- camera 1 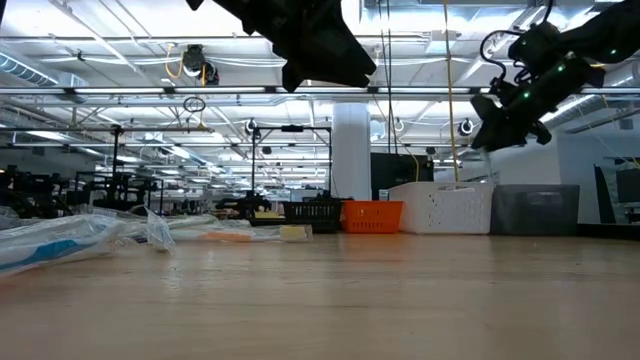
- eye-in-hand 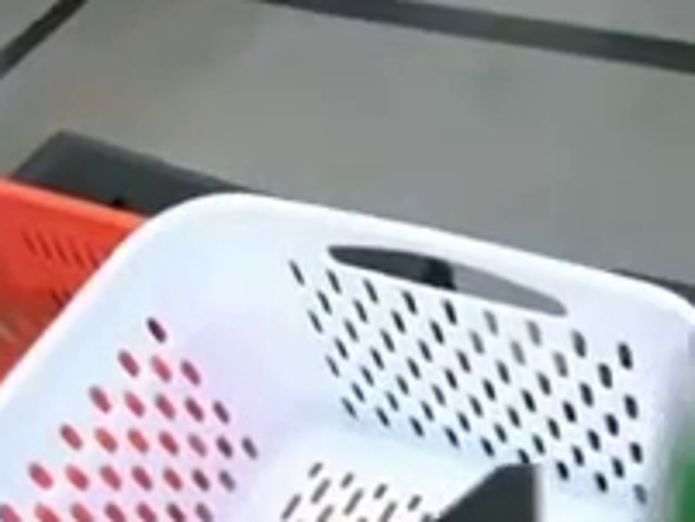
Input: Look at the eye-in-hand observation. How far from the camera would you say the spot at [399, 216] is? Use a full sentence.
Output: The depth of the spot at [399, 216] is 1.647 m.
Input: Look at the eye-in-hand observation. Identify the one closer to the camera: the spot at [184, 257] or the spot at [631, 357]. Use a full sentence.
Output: The spot at [184, 257] and the spot at [631, 357] differ in depth, and the closer of them is the spot at [631, 357].
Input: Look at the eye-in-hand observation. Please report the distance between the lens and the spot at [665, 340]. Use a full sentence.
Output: The spot at [665, 340] appears at a camera distance of 0.228 m.
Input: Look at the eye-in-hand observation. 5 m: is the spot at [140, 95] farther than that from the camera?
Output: nope
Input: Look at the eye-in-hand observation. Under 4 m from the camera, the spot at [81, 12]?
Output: yep
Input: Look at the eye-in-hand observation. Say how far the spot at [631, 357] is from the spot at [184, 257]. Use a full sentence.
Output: The straight-line distance between the spot at [631, 357] and the spot at [184, 257] is 0.112 m.
